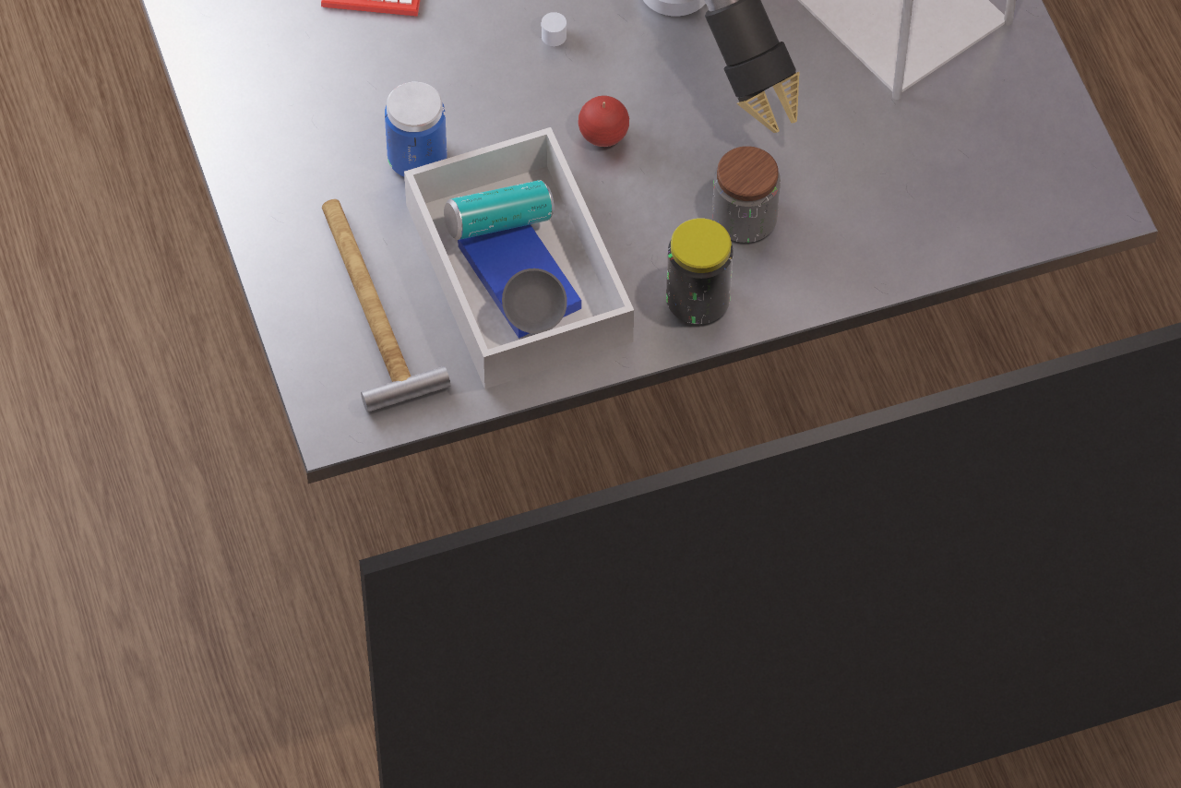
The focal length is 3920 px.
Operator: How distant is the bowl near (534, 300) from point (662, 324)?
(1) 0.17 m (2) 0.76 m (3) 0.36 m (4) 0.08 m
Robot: (1)
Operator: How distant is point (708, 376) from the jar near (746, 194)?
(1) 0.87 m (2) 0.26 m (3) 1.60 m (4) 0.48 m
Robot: (1)
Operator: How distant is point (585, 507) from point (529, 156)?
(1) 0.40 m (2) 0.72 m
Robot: (2)
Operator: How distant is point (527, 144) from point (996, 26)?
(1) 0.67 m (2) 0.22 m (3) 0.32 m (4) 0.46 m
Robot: (1)
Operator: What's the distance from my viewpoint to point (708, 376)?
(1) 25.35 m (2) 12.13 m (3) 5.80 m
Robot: (3)
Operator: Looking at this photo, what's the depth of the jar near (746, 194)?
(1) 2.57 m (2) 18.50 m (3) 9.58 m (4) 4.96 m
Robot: (4)
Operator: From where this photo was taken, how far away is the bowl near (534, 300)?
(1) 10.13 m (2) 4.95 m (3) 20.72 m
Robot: (2)
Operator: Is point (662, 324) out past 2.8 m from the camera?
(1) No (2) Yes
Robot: (2)
